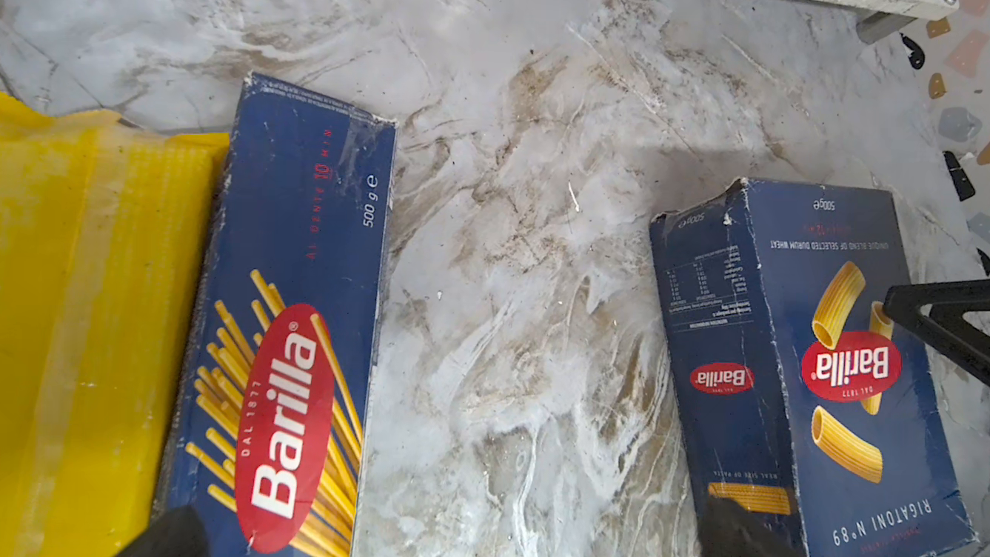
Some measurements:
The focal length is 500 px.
**Question:** Relative to my gripper, is the slim spaghetti box at pixel (264,448) on the left or the right?
[A] right [B] left
**Answer:** B

**Question:** What's the approach distance from the fingertips to the slim spaghetti box at pixel (264,448)?
[A] 25 millimeters [B] 70 millimeters [C] 42 millimeters [D] 118 millimeters
**Answer:** B

